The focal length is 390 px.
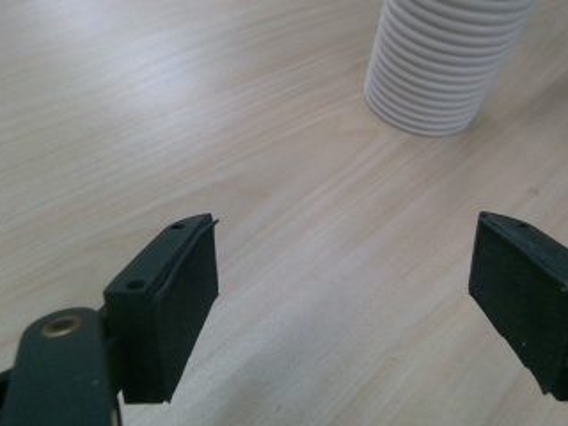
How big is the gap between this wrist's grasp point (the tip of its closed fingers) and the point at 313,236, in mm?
69

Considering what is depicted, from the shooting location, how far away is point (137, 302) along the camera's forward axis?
64 mm

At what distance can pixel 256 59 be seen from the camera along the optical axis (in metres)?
0.263

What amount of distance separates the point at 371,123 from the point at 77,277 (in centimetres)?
17.4

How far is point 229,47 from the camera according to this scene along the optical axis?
0.885 feet

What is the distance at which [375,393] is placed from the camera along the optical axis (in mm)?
142

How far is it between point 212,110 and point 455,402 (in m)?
0.191

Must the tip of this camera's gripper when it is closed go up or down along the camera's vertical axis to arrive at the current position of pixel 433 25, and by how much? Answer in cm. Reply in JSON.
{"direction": "up", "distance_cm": 9.7}

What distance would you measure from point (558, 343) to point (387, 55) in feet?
0.588

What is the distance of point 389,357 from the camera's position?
15.0cm

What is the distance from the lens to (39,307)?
157 mm

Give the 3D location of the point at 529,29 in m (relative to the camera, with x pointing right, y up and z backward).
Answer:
(0.211, 0.158, -0.315)

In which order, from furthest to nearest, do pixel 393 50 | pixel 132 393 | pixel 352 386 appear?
1. pixel 393 50
2. pixel 352 386
3. pixel 132 393

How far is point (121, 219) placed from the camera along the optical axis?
18.2 cm

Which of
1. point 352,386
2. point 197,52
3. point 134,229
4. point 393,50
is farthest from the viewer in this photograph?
point 197,52

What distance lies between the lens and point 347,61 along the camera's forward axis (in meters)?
0.268

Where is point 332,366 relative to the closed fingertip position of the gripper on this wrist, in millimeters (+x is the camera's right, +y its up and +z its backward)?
(2, -52, -35)

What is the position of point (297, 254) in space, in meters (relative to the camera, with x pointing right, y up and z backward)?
(0.006, -0.019, -0.175)

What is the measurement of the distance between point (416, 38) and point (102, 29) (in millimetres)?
214

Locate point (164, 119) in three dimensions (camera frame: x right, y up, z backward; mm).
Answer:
(-67, 53, -223)

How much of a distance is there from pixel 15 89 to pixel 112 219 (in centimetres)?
11.8

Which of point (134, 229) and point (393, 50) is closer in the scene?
point (134, 229)

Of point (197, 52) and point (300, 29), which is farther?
point (300, 29)

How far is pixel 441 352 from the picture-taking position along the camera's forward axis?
0.497ft

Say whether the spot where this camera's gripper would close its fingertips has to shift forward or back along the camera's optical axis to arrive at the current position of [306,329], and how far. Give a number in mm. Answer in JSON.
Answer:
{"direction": "forward", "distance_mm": 43}

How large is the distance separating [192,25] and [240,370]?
0.799 ft

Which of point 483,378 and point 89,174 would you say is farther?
point 89,174
